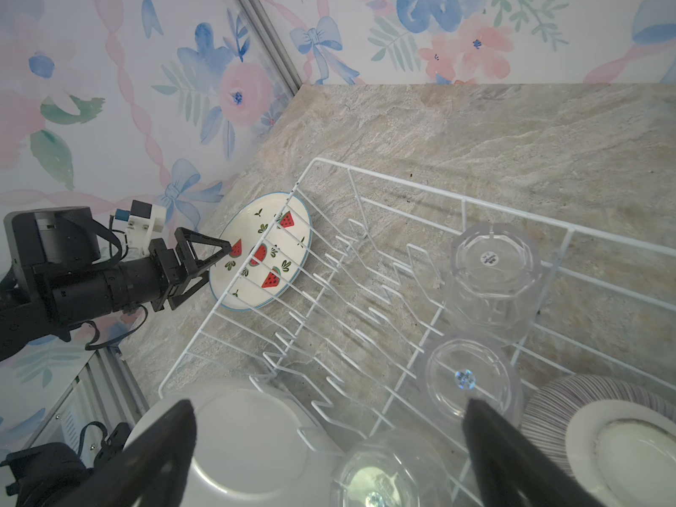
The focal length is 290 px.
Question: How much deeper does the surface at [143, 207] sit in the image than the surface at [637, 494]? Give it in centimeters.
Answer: 23.8

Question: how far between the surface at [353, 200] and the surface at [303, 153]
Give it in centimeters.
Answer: 18.8

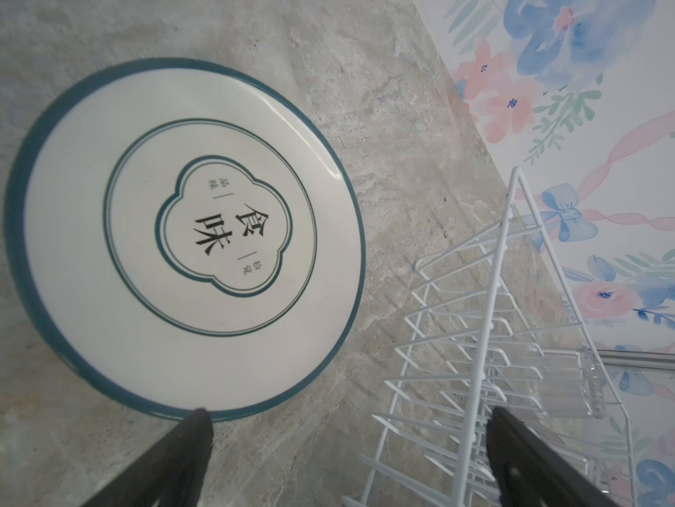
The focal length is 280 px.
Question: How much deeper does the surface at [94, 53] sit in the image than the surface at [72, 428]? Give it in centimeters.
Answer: 2.8

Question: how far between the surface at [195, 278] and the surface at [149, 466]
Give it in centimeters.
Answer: 10.1

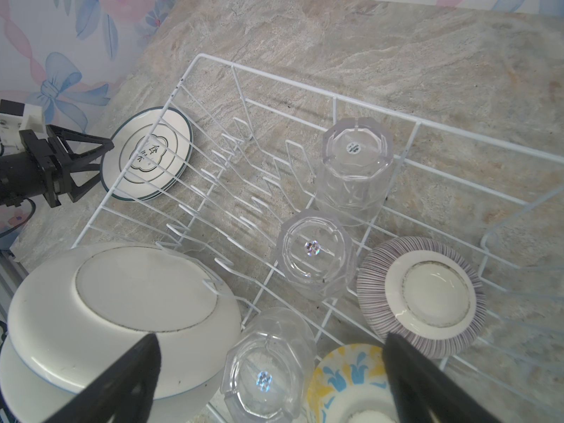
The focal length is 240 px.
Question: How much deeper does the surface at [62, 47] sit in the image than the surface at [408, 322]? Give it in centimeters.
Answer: 25.4

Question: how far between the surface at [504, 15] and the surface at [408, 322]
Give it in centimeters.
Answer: 42.9

